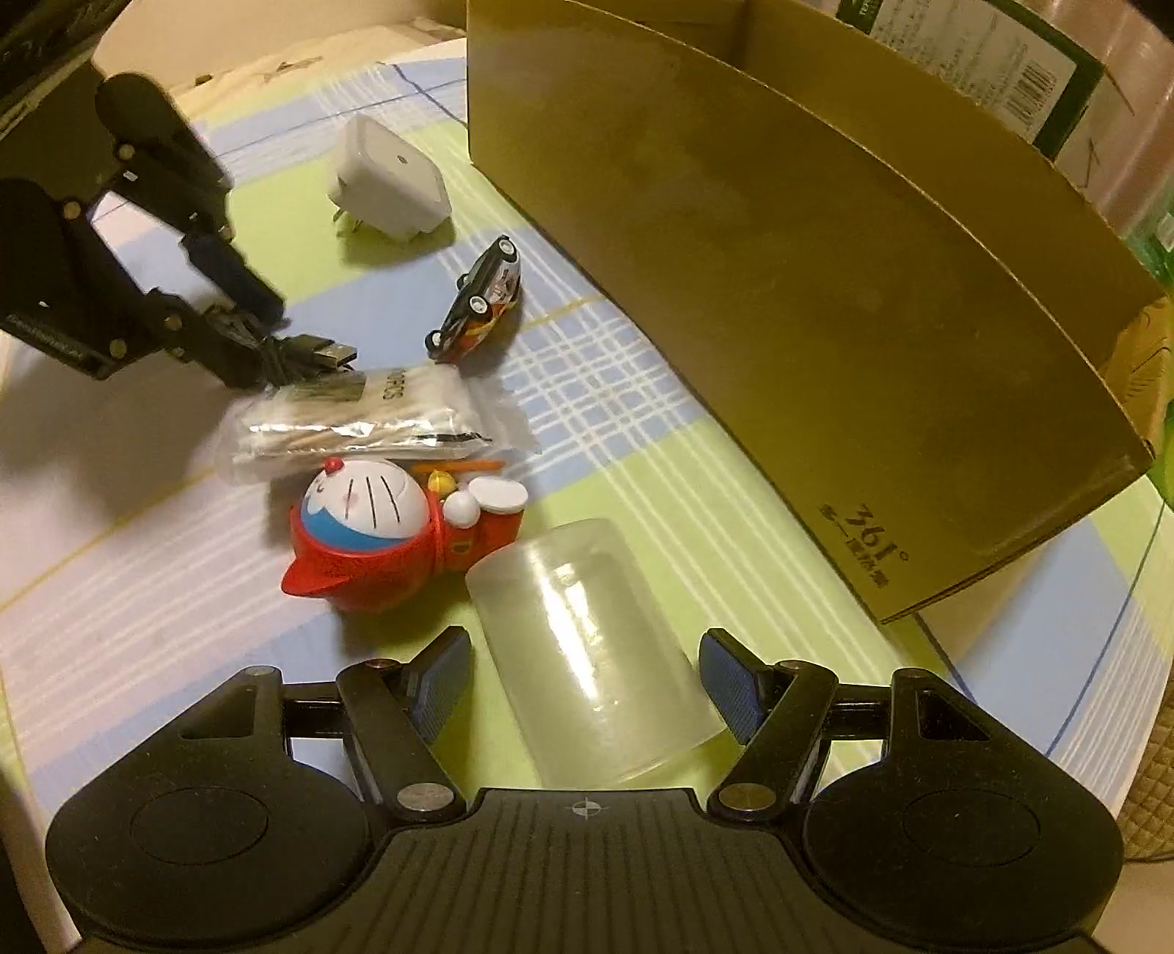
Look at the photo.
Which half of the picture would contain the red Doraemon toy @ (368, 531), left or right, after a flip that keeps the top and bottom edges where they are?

right

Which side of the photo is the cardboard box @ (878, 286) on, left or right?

right

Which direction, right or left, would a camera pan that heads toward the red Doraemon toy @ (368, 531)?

left

